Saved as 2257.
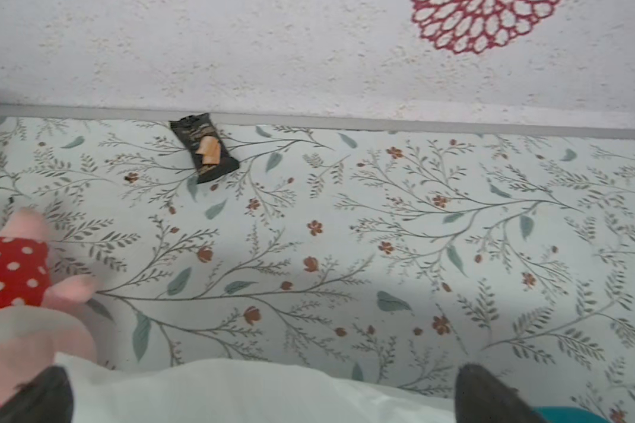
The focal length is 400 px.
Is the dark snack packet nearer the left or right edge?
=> left
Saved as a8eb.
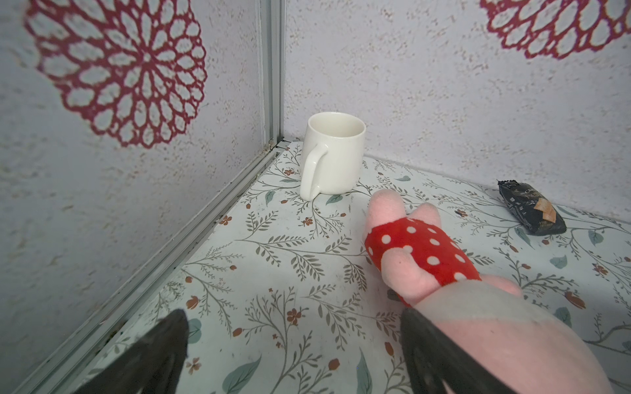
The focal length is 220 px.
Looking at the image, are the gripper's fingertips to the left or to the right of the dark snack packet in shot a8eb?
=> left
